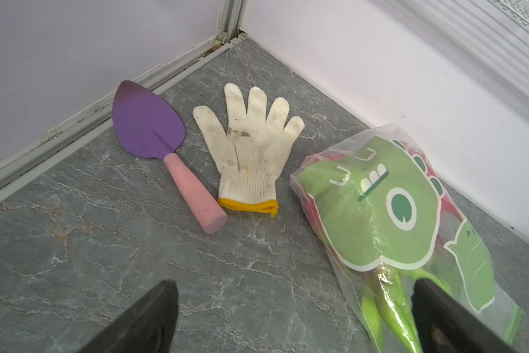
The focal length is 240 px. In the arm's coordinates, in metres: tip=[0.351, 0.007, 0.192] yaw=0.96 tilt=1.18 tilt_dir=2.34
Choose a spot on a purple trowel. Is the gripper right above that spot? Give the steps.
Purple trowel: pixel (149, 126)
Going straight down, the gripper lands at: (208, 332)
Error right in the picture ≈ -0.113 m
Error up in the picture ≈ 0.191 m
Picture right, in the arm's axes = (cos(yaw), sin(yaw)) = (cos(0.96), sin(0.96)) = (0.574, 0.819)
Picture up, in the arm's axes = (-sin(yaw), cos(yaw)) = (-0.819, 0.574)
Move = error right × picture right + error up × picture up = -0.113 × (0.574, 0.819) + 0.191 × (-0.819, 0.574) = (-0.221, 0.017) m
Goal = tip + move = (0.351, 0.007) + (-0.221, 0.017) = (0.130, 0.024) m
Length of the move = √((-0.221)² + 0.017²) = 0.222 m
Lined up (within 0.02 m)? 0.222 ≥ 0.02, so no
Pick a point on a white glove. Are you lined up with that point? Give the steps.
White glove: pixel (249, 152)
Going straight down, the gripper lands at: (208, 332)
Error right in the picture ≈ 0.014 m
Error up in the picture ≈ 0.193 m
Picture right, in the arm's axes = (cos(yaw), sin(yaw)) = (cos(0.96), sin(0.96)) = (0.574, 0.819)
Picture up, in the arm's axes = (-sin(yaw), cos(yaw)) = (-0.819, 0.574)
Move = error right × picture right + error up × picture up = 0.014 × (0.574, 0.819) + 0.193 × (-0.819, 0.574) = (-0.150, 0.122) m
Goal = tip + move = (0.351, 0.007) + (-0.150, 0.122) = (0.201, 0.129) m
Length of the move = √((-0.150)² + 0.122²) = 0.193 m
Lined up (within 0.02 m)? 0.193 ≥ 0.02, so no
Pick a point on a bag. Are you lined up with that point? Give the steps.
Bag: pixel (388, 222)
Going straight down, the gripper lands at: (208, 332)
Error right in the picture ≈ 0.153 m
Error up in the picture ≈ 0.089 m
Picture right, in the arm's axes = (cos(yaw), sin(yaw)) = (cos(0.96), sin(0.96)) = (0.574, 0.819)
Picture up, in the arm's axes = (-sin(yaw), cos(yaw)) = (-0.819, 0.574)
Move = error right × picture right + error up × picture up = 0.153 × (0.574, 0.819) + 0.089 × (-0.819, 0.574) = (0.015, 0.176) m
Goal = tip + move = (0.351, 0.007) + (0.015, 0.176) = (0.366, 0.183) m
Length of the move = √(0.015² + 0.176²) = 0.177 m
Lined up (within 0.02 m)? 0.177 ≥ 0.02, so no
